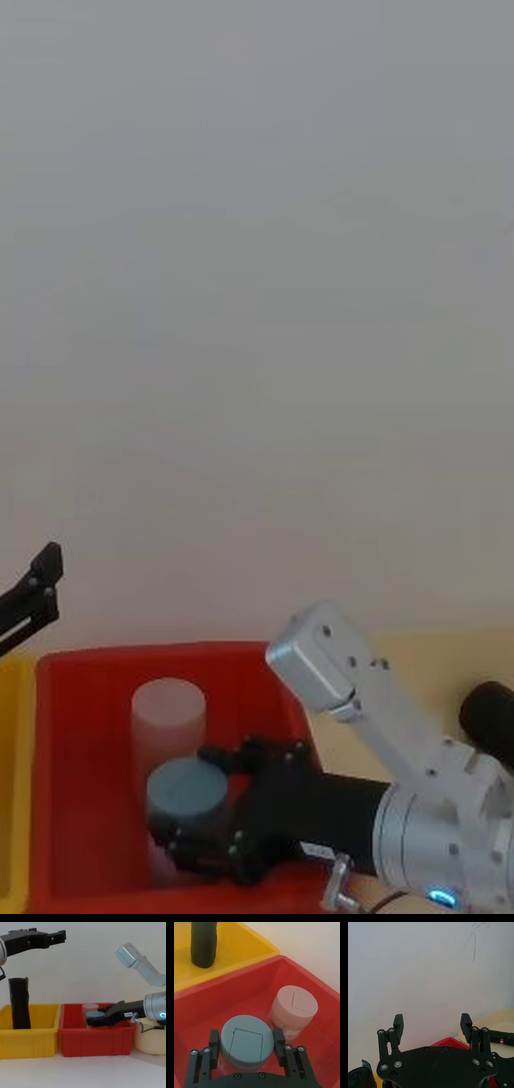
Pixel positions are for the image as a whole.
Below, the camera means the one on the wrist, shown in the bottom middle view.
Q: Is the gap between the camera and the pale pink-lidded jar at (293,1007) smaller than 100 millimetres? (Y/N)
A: N
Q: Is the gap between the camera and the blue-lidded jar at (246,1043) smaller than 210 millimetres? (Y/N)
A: Y
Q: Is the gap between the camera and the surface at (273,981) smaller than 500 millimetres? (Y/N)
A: Y
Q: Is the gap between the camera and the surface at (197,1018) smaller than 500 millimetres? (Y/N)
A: Y
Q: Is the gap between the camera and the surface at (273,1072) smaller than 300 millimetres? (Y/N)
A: Y
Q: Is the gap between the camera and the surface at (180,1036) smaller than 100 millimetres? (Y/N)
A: N
